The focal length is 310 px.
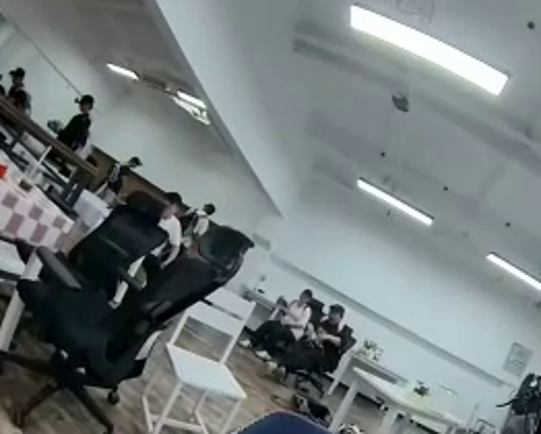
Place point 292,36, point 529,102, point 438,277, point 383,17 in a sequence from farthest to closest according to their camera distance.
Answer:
point 438,277 → point 292,36 → point 529,102 → point 383,17

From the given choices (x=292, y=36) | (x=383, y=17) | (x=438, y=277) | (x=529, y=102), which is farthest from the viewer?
(x=438, y=277)

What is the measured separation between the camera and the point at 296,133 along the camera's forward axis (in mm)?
4960

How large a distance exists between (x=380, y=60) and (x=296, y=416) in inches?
142.42

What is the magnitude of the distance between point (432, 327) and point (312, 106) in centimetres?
408.2

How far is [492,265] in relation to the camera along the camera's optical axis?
4.393m

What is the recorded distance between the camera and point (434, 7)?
2.369 metres

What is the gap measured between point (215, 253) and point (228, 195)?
4761mm

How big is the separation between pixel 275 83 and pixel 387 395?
3.677 m

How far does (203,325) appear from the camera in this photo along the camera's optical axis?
457.7 centimetres

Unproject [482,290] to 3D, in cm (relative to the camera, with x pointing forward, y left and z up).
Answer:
(446.7, -362.6, -121.1)

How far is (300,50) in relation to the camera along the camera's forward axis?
3.767 metres

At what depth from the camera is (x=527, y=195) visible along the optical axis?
116.15 inches

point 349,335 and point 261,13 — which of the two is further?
point 349,335

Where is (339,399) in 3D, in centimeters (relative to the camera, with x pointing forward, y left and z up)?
(410.1, -85.4, -270.6)

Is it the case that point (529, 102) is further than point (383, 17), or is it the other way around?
point (529, 102)

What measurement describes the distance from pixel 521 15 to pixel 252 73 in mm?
2700

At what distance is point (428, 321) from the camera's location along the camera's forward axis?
459.2 cm

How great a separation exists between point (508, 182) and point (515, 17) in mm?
2011

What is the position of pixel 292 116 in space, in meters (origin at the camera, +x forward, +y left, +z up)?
(4.652, -0.258, 1.437)

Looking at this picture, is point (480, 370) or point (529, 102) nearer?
point (529, 102)

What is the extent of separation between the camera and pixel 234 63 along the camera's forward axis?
331.4 cm

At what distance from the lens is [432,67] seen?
281.7cm
